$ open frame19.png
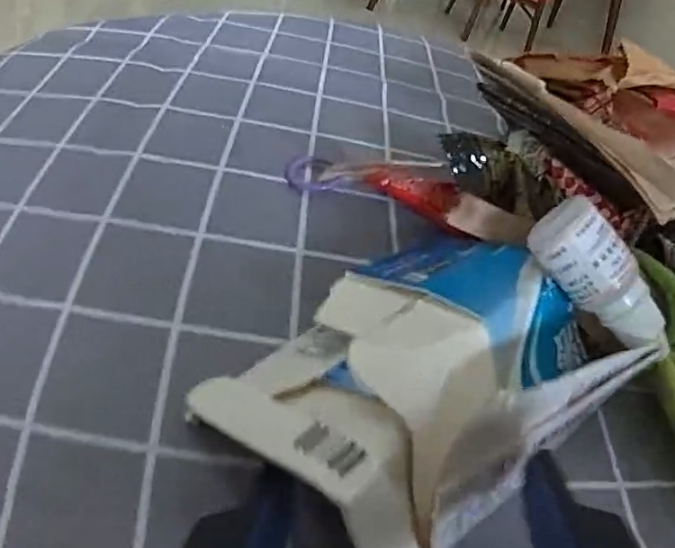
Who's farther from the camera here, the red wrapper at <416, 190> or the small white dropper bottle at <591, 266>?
The red wrapper
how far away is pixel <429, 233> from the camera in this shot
202mm
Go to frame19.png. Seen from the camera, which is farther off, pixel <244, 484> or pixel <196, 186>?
Pixel <196, 186>
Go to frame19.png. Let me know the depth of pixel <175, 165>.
202mm
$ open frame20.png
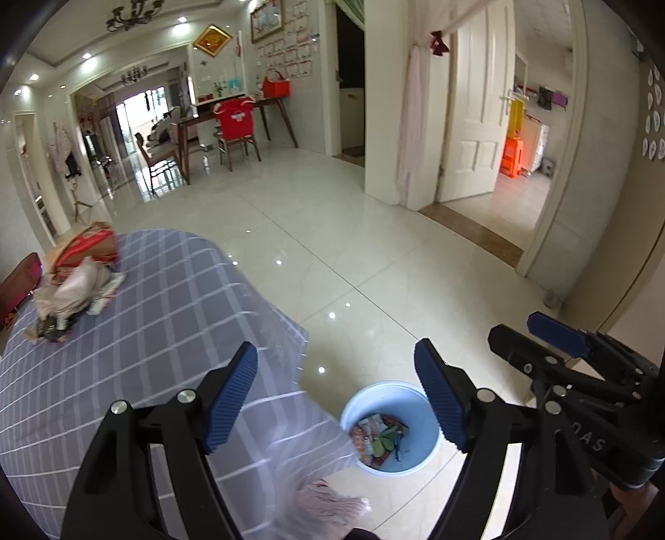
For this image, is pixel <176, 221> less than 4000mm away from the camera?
Yep
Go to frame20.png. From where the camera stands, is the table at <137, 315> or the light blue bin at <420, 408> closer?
The table
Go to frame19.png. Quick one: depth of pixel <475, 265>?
150mm
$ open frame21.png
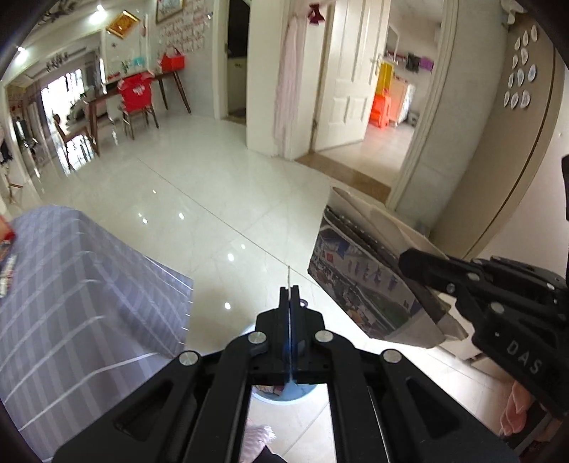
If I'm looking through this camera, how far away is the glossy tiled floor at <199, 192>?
1328mm
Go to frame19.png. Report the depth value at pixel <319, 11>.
2441mm
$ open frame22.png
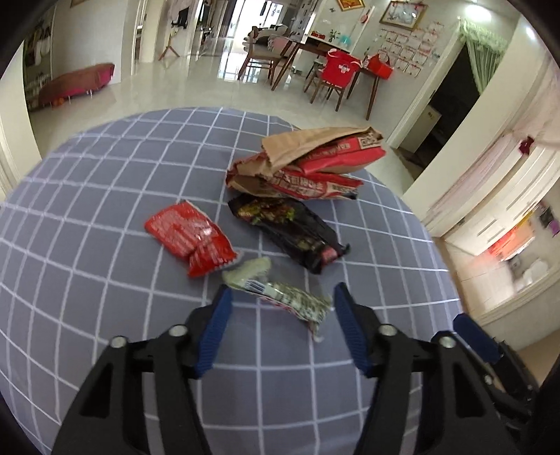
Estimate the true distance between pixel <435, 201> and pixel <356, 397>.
1738mm
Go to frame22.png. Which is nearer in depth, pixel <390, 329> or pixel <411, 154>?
Pixel <390, 329>
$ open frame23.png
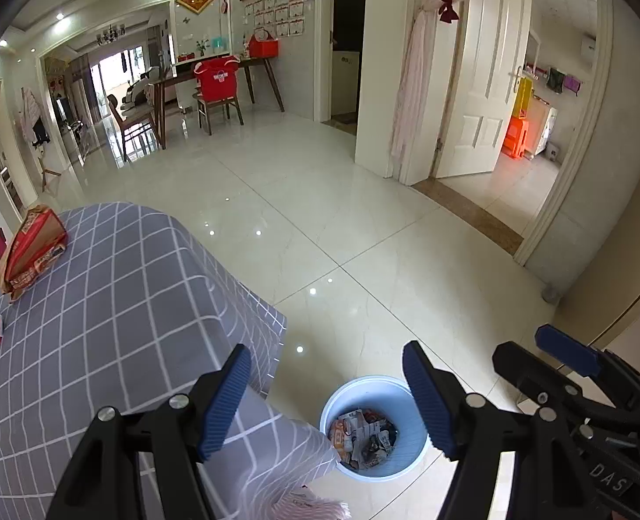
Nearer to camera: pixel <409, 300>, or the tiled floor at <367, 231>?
Pixel <409, 300>
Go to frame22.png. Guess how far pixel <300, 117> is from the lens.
1944mm
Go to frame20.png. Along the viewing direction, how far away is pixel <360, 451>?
629mm
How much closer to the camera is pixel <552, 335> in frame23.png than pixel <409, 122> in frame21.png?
3126mm
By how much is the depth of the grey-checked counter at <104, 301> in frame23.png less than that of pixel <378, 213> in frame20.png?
1510mm
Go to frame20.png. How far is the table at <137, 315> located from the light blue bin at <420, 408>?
667mm
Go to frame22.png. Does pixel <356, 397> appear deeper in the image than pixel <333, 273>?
Nope
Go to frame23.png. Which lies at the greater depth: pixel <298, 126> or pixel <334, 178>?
Pixel <298, 126>
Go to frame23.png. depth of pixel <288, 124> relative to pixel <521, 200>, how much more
803mm
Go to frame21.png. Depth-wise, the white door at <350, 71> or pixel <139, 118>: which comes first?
The white door at <350, 71>
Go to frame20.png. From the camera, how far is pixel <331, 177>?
2150mm
